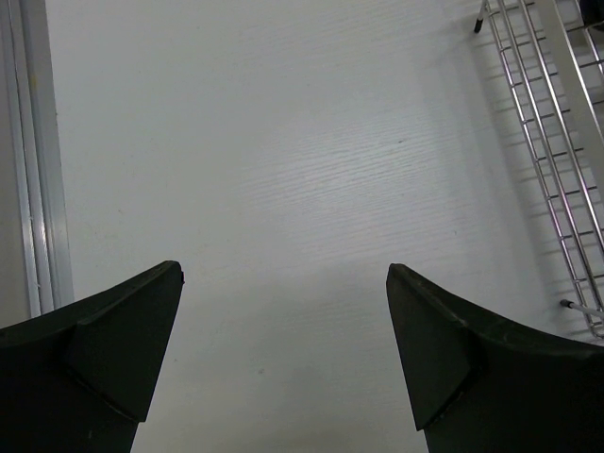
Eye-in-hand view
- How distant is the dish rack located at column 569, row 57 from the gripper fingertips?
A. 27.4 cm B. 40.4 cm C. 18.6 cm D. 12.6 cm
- C
